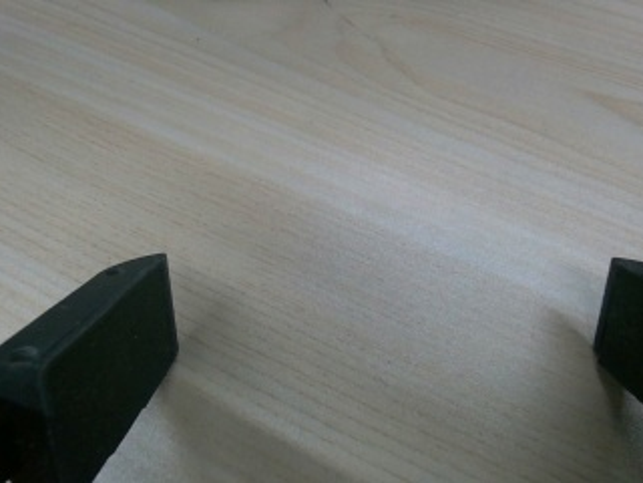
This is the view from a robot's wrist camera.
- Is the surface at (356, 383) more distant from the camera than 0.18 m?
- No
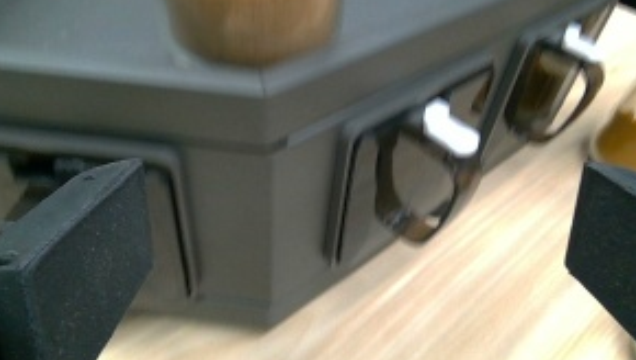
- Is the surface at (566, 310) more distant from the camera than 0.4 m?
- No
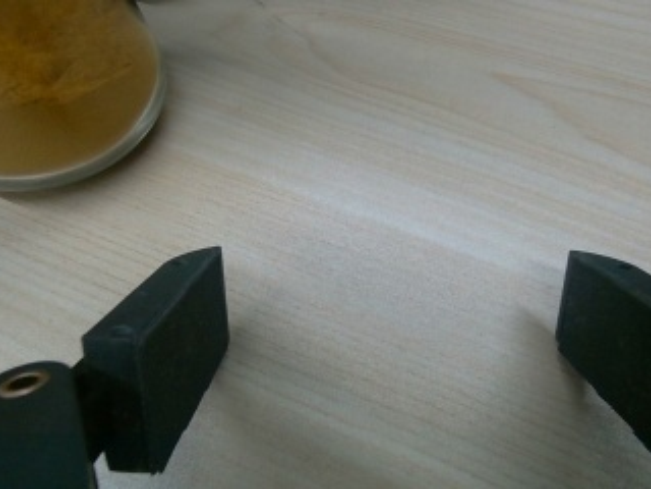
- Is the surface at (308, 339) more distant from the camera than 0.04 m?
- Yes
